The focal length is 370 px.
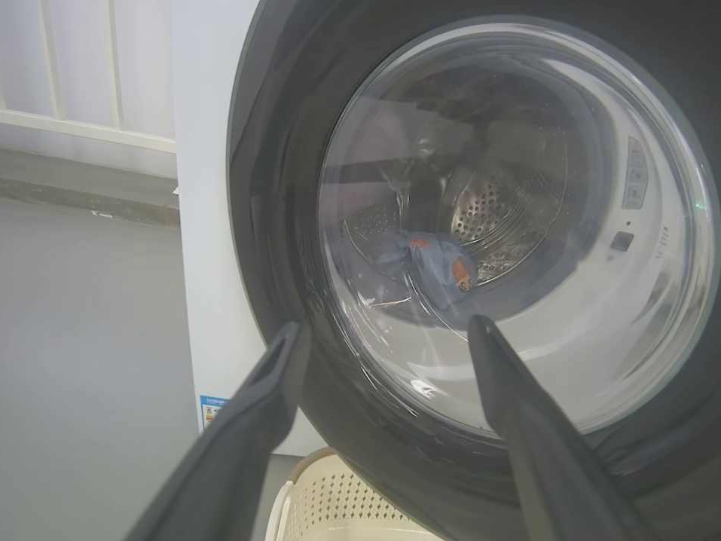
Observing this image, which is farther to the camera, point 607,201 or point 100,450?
point 100,450

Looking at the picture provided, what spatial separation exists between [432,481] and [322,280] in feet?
0.701

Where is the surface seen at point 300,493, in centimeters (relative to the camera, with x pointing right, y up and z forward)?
(-7.0, -26.6, 44.3)

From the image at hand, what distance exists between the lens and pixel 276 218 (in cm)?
35.3

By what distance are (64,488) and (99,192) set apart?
831 millimetres

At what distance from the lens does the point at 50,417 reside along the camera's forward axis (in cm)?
59.3

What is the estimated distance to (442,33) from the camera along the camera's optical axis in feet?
0.921

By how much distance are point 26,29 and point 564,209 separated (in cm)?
129.7

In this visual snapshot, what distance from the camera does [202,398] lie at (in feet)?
1.672

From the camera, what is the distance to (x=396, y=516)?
0.504m

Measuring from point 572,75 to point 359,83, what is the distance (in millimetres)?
192

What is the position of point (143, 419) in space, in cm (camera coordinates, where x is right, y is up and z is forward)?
(-34.3, -23.7, 61.1)

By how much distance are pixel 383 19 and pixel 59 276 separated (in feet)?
3.170

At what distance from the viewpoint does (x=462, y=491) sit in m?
0.304

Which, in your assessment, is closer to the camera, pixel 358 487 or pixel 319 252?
pixel 319 252

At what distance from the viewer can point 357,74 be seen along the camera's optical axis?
0.298m

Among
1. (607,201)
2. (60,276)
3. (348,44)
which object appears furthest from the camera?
(60,276)

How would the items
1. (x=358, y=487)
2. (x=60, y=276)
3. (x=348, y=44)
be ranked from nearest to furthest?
(x=348, y=44) → (x=358, y=487) → (x=60, y=276)

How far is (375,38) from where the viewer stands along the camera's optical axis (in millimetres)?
278

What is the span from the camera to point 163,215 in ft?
3.555

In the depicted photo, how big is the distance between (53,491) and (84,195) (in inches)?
33.34

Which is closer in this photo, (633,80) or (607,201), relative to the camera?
(633,80)

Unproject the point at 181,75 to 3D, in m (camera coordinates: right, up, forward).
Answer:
(-0.152, 0.166, 0.318)
